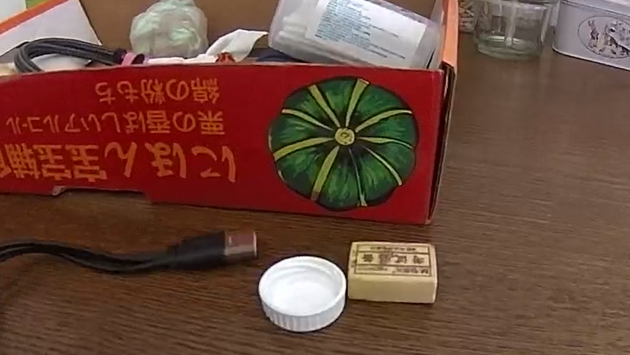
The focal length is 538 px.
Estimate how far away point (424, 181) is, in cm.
21.7
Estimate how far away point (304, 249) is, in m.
0.218
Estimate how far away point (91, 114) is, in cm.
20.9
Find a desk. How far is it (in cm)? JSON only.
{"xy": [596, 276], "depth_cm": 21.0}
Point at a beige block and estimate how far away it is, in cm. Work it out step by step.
Location: (393, 281)
Opposite edges: (348, 270), (438, 274)
Size in the image = sqrt((438 - 348)^2 + (274 - 270)^2) = 90 px
Physical size ≈ 3.2 cm
Distance = focal length * physical size / size in the image = 538 * 3.2 / 90 = 19.1 cm
